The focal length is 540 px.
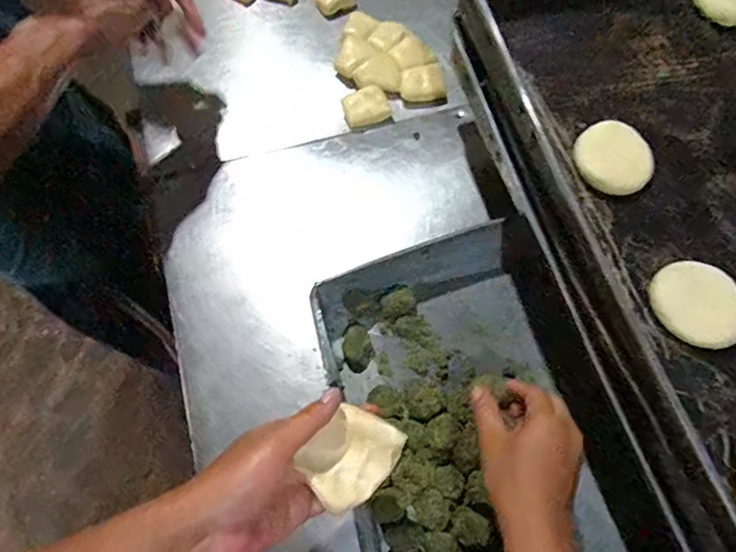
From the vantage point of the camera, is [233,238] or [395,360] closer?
[395,360]

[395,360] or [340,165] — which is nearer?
[395,360]

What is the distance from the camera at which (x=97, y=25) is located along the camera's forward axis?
0.501m

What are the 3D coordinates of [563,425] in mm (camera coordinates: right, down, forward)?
(156, 120, 432)

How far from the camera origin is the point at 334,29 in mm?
749

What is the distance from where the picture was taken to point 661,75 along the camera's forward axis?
0.542m

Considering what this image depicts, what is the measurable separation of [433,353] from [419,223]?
0.553 ft

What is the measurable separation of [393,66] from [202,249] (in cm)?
33.7

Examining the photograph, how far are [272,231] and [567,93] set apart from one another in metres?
0.355

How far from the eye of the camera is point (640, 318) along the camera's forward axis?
0.435 metres

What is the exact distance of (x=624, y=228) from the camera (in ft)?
1.555

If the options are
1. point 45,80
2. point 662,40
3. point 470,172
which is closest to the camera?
point 45,80

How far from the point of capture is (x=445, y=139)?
2.240ft

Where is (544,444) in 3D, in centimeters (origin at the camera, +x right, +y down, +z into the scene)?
(13.6, 13.0, 41.6)

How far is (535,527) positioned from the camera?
0.389m

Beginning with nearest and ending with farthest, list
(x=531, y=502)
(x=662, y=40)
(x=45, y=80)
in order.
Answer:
(x=531, y=502) → (x=45, y=80) → (x=662, y=40)

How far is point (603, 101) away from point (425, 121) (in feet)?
0.753

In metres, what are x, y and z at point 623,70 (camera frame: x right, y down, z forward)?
(0.256, -0.206, 0.541)

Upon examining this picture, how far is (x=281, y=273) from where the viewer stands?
632 mm

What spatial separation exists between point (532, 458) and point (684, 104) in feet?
1.236

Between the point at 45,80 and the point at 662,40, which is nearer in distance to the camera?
the point at 45,80

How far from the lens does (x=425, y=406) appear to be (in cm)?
53.9

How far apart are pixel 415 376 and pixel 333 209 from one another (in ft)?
0.757
